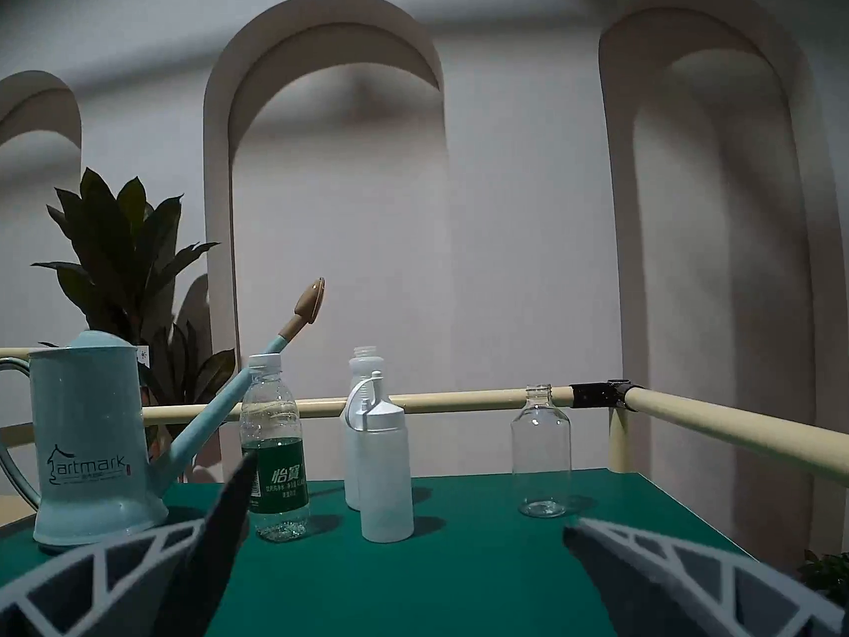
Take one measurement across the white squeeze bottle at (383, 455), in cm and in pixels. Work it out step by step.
Actual span: about 5.1 cm
Endpoints: (355, 459), (408, 453)
Span in the image = sqrt((408 - 355)^2 + (459 - 453)^2) = 53 px
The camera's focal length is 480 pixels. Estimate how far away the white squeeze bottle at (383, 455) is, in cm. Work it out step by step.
Distance from the camera = focal length * actual span / span in the image = 480 * 5.1 / 53 = 46.2 cm
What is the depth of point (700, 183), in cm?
157.7
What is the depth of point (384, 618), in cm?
32.3
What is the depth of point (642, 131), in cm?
158.4
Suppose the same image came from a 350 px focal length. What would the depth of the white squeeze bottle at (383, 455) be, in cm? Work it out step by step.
Distance from the camera = focal length * actual span / span in the image = 350 * 5.1 / 53 = 33.7 cm
